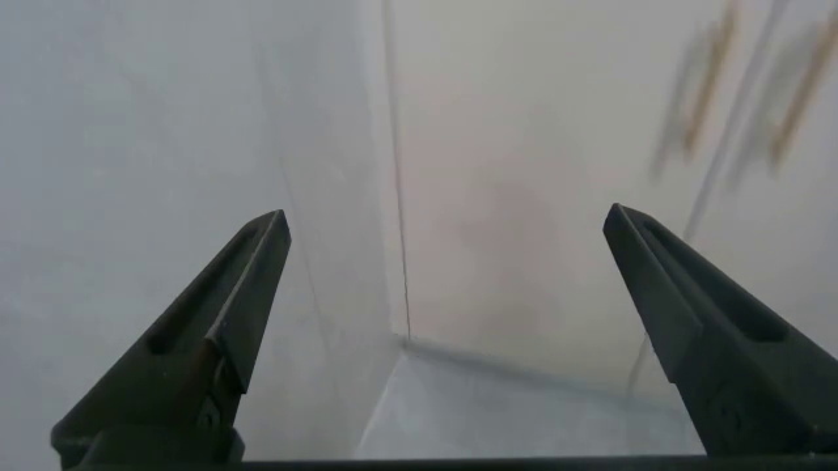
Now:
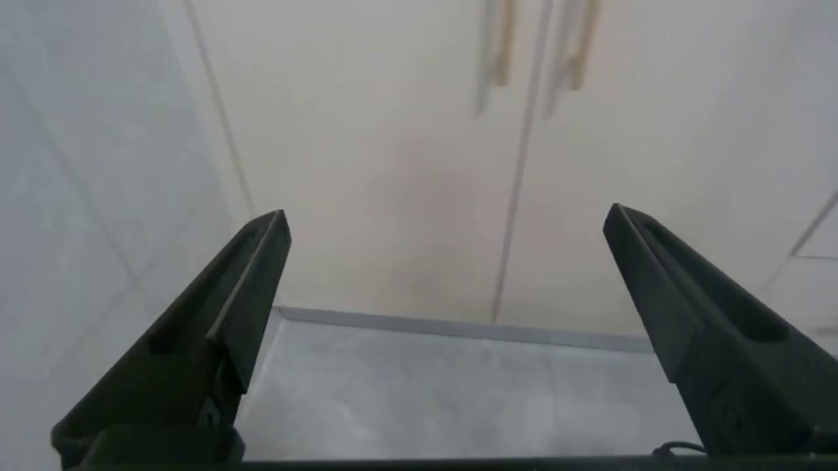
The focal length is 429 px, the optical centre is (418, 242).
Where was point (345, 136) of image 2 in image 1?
[510, 186]
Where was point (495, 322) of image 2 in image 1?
[631, 388]
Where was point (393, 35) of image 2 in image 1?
[579, 96]
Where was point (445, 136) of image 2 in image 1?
[614, 195]
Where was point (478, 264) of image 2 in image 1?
[623, 326]
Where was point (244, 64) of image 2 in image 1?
[428, 115]
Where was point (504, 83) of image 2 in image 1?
[691, 146]
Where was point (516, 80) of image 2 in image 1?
[703, 145]
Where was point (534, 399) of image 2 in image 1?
out of view
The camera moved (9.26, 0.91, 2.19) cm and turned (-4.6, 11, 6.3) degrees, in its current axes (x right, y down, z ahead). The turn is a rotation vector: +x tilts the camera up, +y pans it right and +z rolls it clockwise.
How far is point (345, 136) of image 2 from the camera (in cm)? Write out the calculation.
Same point in image 1: (510, 186)
Lens distortion: small
Corrected for the turn = (510, 186) rotated by (4.6, -11, -6.3) degrees = (419, 147)
Disparity in x = 419 - 345 = 74 px
Pixels from centre = 419 - 418 = 1 px
Depth = (focal length * move right - pixels from centre * move ahead) / disparity = (429 * 9.26 - 1 * 2.19) / 74 = (3972.54 - 2.19) / 74 = 3970.35 / 74 = 53.7 cm
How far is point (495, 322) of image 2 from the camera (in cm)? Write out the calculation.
Same point in image 1: (631, 388)
Lens distortion: small
Corrected for the turn = (631, 388) rotated by (4.6, -11, -6.3) degrees = (544, 324)
Disparity in x = 544 - 495 = 49 px
Pixels from centre = 544 - 418 = 126 px
Depth = (focal length * move right - pixels from centre * move ahead) / disparity = (429 * 9.26 - 126 * 2.19) / 49 = (3972.54 - 275.94) / 49 = 3696.6 / 49 = 75.4 cm
